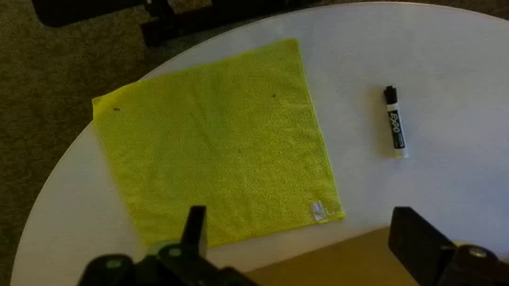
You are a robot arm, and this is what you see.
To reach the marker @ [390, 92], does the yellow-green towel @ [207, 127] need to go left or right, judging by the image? right
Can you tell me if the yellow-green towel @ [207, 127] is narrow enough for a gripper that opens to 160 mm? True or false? False
